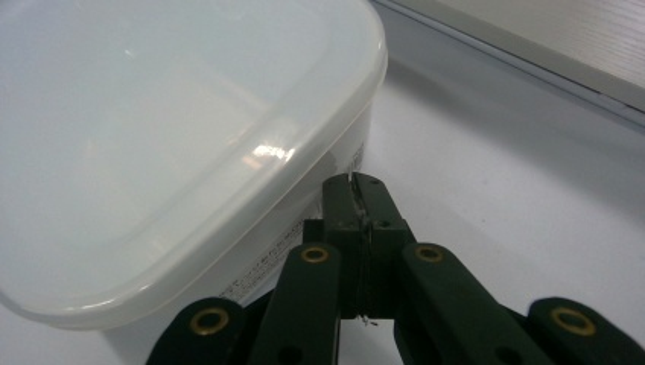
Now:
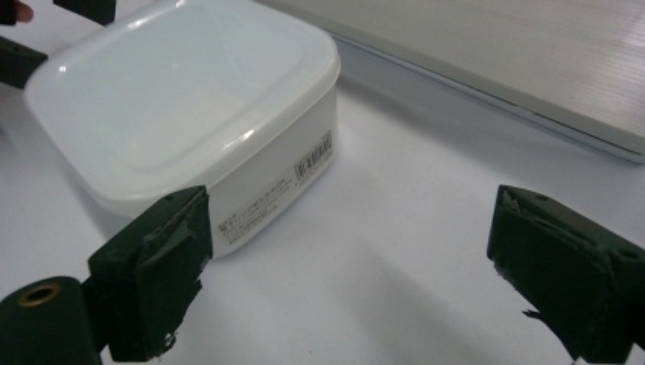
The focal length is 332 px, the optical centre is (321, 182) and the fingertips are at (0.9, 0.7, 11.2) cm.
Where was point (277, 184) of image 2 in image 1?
[293, 228]
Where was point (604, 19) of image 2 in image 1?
out of view
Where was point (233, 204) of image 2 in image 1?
[234, 271]
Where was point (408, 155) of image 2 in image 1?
[456, 162]
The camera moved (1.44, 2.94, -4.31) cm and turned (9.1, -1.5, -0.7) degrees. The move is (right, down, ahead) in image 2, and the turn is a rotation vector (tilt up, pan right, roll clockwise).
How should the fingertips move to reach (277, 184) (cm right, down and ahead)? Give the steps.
Match in image 1: (293, 228)
Lens distortion: small
Corrected for the turn = (293, 228) rotated by (-9.1, 1.5, 0.7) degrees = (300, 283)
Disparity in y = 283 - 184 = 99 px
Pixels from centre = 283 - 182 = 101 px
Depth = (focal length · move down - pixels from centre · move ahead) / disparity = (332 · 2.94 - 101 · (-4.31)) / 99 = (976.08 - (-435.31)) / 99 = 1411.39 / 99 = 14.3 cm
Right of the camera = (x - centre x) · depth / focal length = (277 - 321) · 14.3 / 332 = -1.9 cm
Down from the camera = (y - centre y) · depth / focal length = (184 - 182) · 14.3 / 332 = 0.1 cm
From the fingertips = (right, down, depth) - fingertips = (-1.9, 0.1, 14.3) - (0.9, 0.7, 11.2) = (-2.8, -0.6, 3.1) cm
Is that point where the fingertips would close? no
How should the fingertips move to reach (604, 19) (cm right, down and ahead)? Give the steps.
Match in image 1: out of view, so can't triangulate
Depth ≈ 20.7 cm
Right of the camera ≈ 17.8 cm
Down from the camera ≈ -10.3 cm
From the fingertips = (right, down, depth) - fingertips = (17.8, -10.3, 20.7) - (0.9, 0.7, 11.2) = (16.9, -11.0, 9.5) cm
Is that point where the fingertips would close? no
